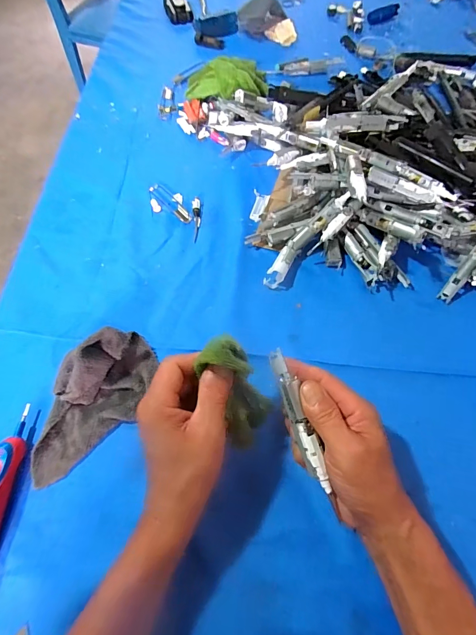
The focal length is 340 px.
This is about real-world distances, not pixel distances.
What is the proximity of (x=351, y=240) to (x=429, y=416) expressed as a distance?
8.81 inches

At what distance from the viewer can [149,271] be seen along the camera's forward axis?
441 millimetres

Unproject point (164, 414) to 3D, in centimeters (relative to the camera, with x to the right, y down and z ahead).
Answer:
(-5.8, 7.6, 27.0)

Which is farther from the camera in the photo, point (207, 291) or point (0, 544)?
point (207, 291)

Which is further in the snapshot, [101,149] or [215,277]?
[101,149]

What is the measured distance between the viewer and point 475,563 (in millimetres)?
292

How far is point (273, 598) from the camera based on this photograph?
285 millimetres

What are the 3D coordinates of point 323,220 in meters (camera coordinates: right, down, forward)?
(0.107, -0.121, 0.426)

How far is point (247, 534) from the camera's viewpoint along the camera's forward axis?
11.94 inches

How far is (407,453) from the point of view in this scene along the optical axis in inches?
13.06

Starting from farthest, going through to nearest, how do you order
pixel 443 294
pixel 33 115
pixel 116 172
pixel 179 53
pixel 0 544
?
pixel 33 115
pixel 179 53
pixel 116 172
pixel 443 294
pixel 0 544

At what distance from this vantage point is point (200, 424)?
10.61 inches

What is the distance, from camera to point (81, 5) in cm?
120.0

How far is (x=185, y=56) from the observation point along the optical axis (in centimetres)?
66.9

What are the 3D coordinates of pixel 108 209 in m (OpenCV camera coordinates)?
(-0.186, -0.155, 0.489)

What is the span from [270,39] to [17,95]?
1576 millimetres

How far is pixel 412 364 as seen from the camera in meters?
0.379

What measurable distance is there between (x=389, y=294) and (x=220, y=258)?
0.707 feet

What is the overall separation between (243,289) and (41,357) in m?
0.246

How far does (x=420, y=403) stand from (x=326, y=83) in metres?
0.575

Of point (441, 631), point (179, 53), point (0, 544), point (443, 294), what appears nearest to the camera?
point (441, 631)

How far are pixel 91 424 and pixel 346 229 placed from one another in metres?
0.375

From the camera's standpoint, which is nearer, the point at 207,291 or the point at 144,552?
the point at 144,552
